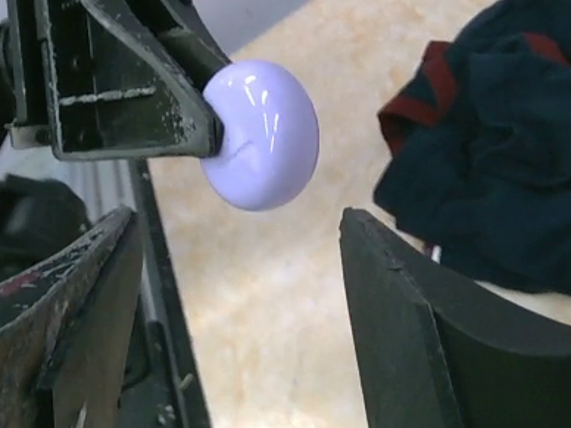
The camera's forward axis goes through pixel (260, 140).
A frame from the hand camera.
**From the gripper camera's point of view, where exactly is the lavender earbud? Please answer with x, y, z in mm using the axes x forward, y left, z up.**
(175, -2, -7)

